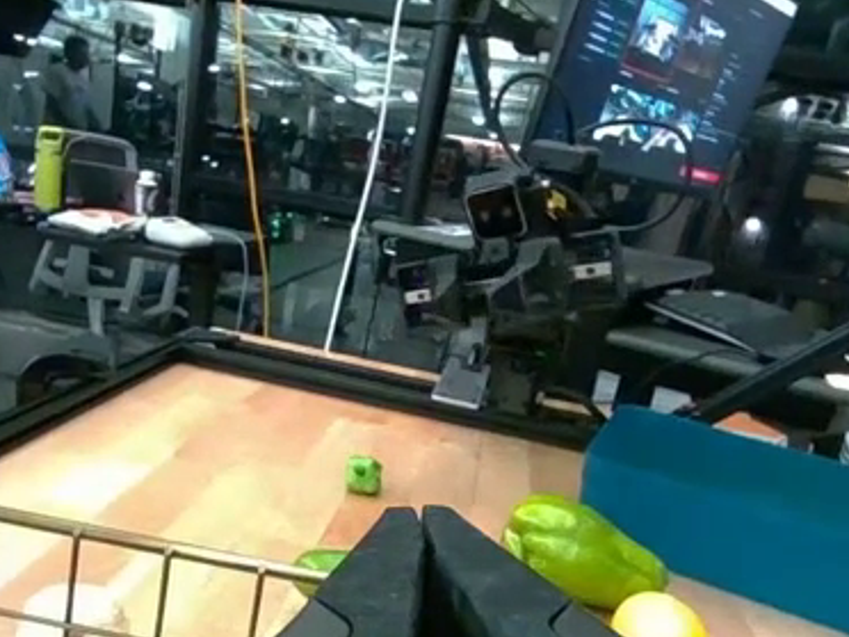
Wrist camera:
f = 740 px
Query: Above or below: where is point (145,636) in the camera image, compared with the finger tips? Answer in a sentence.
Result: Point (145,636) appears below the finger tips in the camera image.
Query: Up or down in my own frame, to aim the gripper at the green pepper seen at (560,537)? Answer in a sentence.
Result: The gripper should go down.
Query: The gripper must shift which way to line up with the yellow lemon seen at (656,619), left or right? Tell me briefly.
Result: Looks like right.
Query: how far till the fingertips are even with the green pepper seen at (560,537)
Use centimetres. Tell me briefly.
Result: Still 30.5 centimetres.
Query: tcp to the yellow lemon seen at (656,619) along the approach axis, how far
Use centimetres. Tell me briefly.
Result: About 22.4 centimetres along the axis.
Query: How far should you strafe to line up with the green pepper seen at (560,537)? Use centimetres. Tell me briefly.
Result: About 11.7 centimetres right.
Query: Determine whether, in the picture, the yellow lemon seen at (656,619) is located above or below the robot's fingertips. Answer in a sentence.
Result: In the picture, the yellow lemon seen at (656,619) is below the robot's fingertips.
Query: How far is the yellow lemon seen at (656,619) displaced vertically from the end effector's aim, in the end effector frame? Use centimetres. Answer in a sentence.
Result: It's 17.5 centimetres down.
